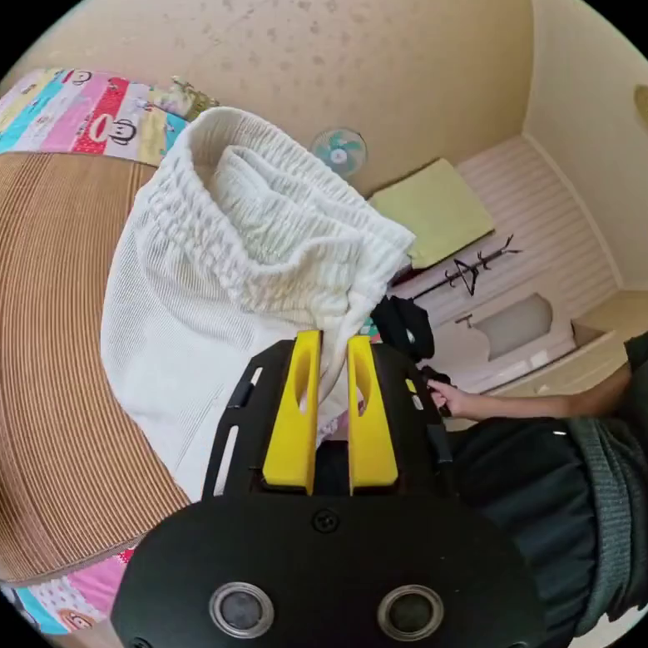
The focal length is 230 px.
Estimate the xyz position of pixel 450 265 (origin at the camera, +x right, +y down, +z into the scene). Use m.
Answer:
(1.186, -0.565, 1.993)

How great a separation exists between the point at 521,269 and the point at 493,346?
0.807 meters

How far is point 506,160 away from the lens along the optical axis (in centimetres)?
164.9

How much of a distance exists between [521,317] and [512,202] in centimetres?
115.7

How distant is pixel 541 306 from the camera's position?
1680 mm

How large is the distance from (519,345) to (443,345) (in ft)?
2.610

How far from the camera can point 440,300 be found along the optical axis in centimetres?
207.6

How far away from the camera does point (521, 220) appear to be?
1.675m

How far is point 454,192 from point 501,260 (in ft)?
2.533

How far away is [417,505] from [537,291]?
2628mm

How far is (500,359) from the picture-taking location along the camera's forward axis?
187.9cm

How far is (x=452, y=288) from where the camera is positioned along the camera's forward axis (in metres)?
2.017

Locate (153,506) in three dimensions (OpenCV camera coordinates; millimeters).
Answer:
(-220, 223, 192)

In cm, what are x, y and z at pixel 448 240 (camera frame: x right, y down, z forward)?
(107.5, -73.9, 180.6)

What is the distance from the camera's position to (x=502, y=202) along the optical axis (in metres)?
1.731

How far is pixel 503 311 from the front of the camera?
183.9 centimetres

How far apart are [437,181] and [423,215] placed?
15.54 inches

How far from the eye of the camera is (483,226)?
66.52 inches
